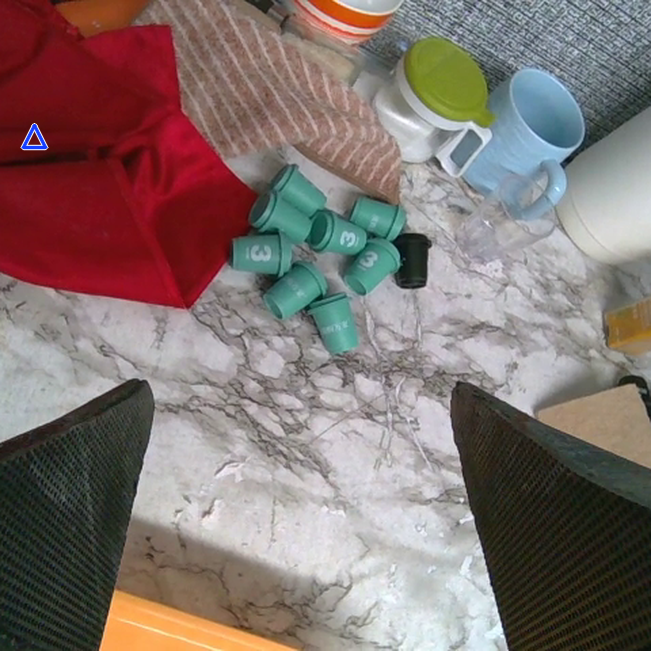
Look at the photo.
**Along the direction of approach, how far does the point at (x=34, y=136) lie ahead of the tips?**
Approx. 24.5 cm

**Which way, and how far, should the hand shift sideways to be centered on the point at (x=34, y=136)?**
Left: 17.6 cm

